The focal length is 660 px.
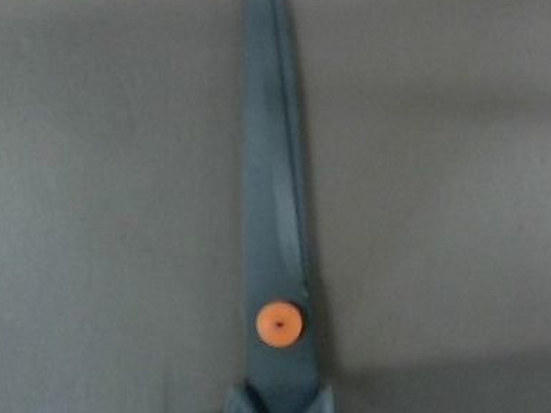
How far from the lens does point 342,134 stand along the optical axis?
0.476ft

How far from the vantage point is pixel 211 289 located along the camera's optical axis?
149mm

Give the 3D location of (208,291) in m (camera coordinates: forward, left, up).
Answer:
(0.149, 0.015, -0.019)

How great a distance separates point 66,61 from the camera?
0.148m

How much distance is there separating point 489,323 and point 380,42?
6.7 centimetres

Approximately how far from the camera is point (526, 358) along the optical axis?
14.5cm

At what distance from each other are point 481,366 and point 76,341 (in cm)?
9.3

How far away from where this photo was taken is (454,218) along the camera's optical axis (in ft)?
0.474

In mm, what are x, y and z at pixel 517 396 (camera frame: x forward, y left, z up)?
(146, -55, -43)

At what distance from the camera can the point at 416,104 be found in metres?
0.144

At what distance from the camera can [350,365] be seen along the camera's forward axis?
0.485 feet

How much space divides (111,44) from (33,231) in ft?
0.148

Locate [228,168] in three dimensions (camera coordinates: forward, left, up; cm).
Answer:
(14.7, 1.0, 0.8)

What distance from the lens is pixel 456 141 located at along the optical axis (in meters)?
0.144

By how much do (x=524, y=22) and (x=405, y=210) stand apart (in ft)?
0.157

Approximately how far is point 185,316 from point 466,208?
67 millimetres

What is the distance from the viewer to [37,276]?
5.94 inches

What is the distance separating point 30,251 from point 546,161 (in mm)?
117
